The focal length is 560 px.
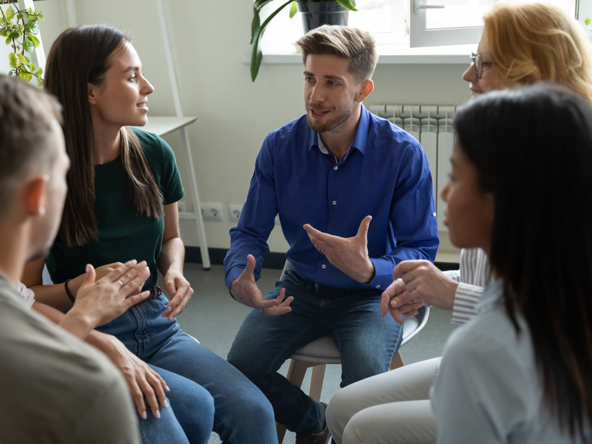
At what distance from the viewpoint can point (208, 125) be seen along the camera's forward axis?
10.0 feet

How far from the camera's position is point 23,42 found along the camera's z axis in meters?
1.78

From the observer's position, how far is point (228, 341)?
99.7 inches

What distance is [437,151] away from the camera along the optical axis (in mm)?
2721

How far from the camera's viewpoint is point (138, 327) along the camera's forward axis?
143 centimetres

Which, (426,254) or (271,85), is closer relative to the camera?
(426,254)

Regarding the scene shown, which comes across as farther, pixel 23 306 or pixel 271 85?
pixel 271 85

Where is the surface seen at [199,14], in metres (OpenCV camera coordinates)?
(-0.50, -1.08, 2.91)

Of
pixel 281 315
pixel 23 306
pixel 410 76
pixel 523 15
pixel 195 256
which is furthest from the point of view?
pixel 195 256

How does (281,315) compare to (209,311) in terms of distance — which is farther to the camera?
(209,311)

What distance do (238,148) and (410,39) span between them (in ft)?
3.45

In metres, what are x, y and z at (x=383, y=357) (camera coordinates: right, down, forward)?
(0.23, 0.36, 1.48)

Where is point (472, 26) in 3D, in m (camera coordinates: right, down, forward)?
(0.83, -0.92, 2.63)

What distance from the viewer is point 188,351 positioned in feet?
4.77

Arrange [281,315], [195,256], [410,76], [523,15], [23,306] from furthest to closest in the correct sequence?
[195,256], [410,76], [281,315], [523,15], [23,306]

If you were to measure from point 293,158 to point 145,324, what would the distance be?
677mm

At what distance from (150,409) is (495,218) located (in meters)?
0.87

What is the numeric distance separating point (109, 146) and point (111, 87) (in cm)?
16

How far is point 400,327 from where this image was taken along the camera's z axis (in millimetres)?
1567

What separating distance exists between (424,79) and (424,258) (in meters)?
1.36

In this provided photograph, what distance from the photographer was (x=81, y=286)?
1.21m

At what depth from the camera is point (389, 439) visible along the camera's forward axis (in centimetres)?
119

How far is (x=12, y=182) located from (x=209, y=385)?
0.85 metres
